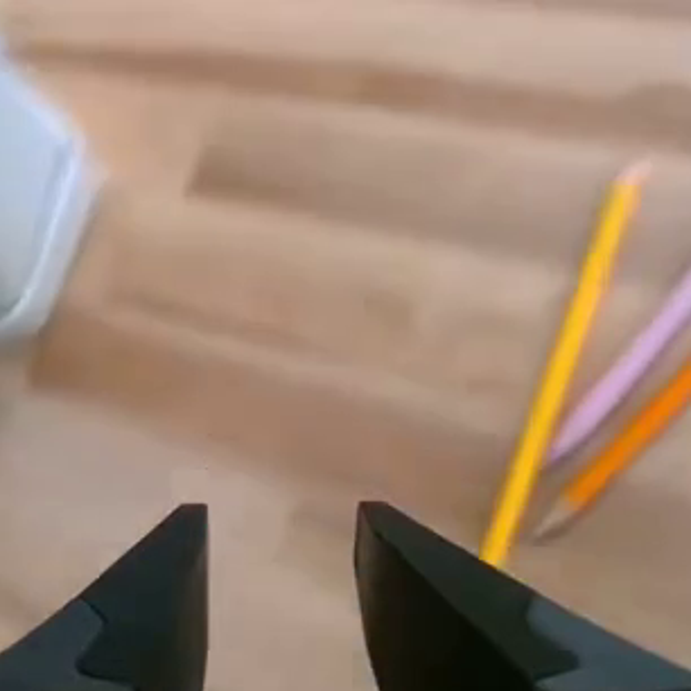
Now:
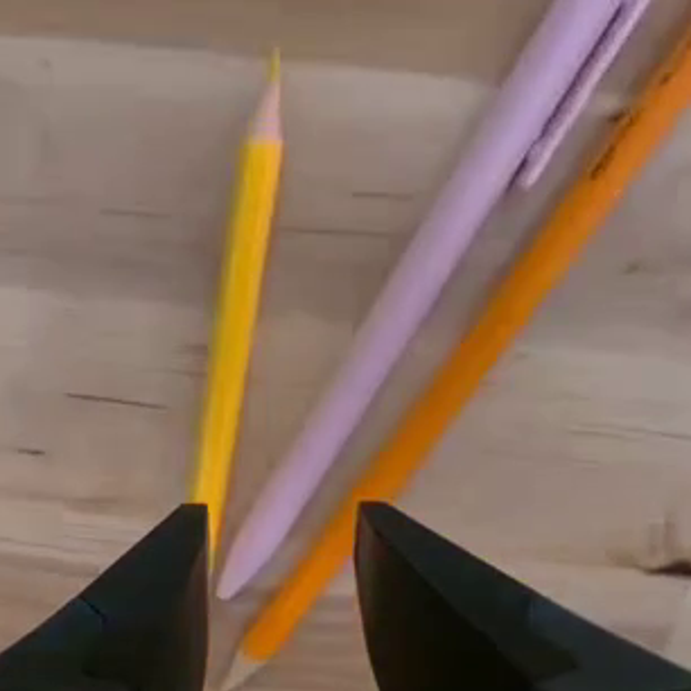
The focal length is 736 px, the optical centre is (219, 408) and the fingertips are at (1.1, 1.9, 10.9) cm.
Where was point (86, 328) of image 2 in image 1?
[497, 280]
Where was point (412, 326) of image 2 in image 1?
out of view
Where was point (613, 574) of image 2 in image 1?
out of view
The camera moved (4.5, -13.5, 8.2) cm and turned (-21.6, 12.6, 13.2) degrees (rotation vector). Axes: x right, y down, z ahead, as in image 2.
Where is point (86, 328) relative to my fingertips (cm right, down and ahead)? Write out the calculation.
Same point in image 1: (497, 280)
Lens distortion: small
With the camera's turn undone = (497, 280) rotated by (21.6, -12.6, -13.2) degrees = (279, -75)
Disparity in y = -75 − 328 = -403 px
Pixels from centre = -75 − 408 = -483 px
Depth = (focal length × move down − pixels from centre × move ahead) / disparity = (736 × (-13.5) − (-483) × 8.2) / (-403) = (-9936 − (-3960.6)) / (-403) = -5975.4 / (-403) = 14.8 cm
Right of the camera = (x − centre x) × depth / focal length = (86 − 219) × 14.8 / 736 = -2.7 cm
Down from the camera = (y − centre y) × depth / focal length = (328 − 408) × 14.8 / 736 = -1.6 cm
Offset = (right, down, depth) − fingertips = (-2.7, -1.6, 14.8) − (1.1, 1.9, 10.9) = (-3.8, -3.5, 3.9) cm
If I closed now, would that point be between the fingertips? no
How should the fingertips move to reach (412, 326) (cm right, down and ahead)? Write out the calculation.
Same point in image 1: out of view, so can't triangulate
Depth by eye ≈ 14.1 cm
Right of the camera = (x − centre x) × depth / focal length = (412 − 219) × 14.1 / 736 = 3.7 cm
Down from the camera = (y − centre y) × depth / focal length = (326 − 408) × 14.1 / 736 = -1.6 cm
Offset = (right, down, depth) − fingertips = (3.7, -1.6, 14.1) − (1.1, 1.9, 10.9) = (2.6, -3.5, 3.2) cm
If I closed now, would that point be between the fingertips? no
